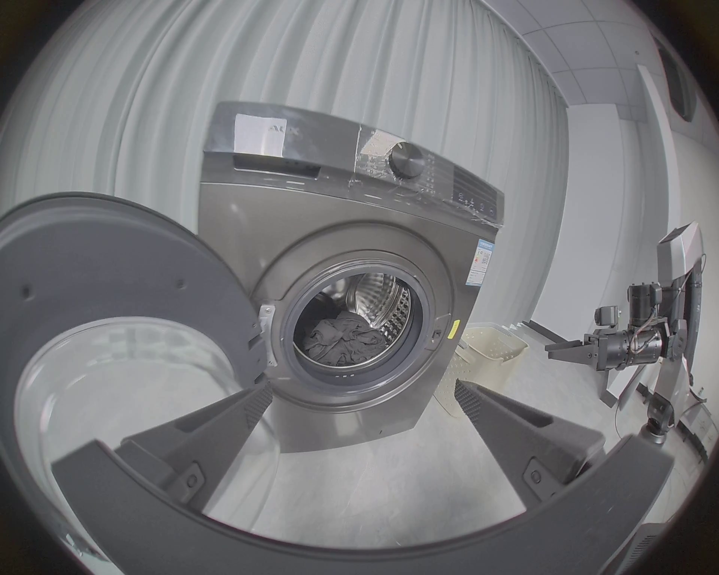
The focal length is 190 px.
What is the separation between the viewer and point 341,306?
0.653 m

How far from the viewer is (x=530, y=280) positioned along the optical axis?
155.9 cm

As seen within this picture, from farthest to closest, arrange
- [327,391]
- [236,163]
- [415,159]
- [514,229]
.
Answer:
[514,229]
[327,391]
[415,159]
[236,163]

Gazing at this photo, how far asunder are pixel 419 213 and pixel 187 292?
1.129ft

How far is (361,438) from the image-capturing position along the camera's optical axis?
543mm

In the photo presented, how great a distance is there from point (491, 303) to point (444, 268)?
139.6 cm

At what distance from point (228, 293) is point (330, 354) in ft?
1.203

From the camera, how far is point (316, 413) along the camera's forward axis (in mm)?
430

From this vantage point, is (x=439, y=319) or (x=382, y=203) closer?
(x=382, y=203)

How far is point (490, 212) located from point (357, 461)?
0.797 m

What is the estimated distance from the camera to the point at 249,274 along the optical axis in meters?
0.274

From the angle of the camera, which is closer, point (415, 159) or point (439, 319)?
point (415, 159)

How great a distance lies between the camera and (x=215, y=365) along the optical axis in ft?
0.600

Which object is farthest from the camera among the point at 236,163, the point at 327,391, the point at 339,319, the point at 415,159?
the point at 339,319

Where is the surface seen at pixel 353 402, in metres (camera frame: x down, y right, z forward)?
(0.300, -0.012, 0.457)

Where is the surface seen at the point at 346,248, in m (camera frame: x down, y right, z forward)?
(-0.064, -0.020, 0.313)

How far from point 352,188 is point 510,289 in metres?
1.817

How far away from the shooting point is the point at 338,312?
646mm

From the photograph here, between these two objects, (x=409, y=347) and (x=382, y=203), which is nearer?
(x=382, y=203)

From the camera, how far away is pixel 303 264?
0.990 feet

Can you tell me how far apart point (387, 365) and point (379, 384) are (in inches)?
2.12

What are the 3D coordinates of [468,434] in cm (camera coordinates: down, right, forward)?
(60.7, 45.2, 60.9)

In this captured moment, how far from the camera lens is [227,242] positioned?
0.247 metres
